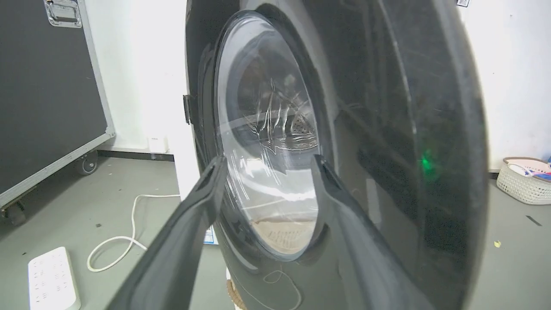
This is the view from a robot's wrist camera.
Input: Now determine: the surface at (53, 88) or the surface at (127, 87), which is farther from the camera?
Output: The surface at (127, 87) is more distant.
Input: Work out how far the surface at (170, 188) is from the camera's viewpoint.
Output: It's about 95.6cm away.
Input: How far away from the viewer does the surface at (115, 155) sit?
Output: 119.2cm or so.
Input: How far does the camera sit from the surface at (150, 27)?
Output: Its depth is about 88.2cm.
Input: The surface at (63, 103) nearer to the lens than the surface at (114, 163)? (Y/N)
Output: Y
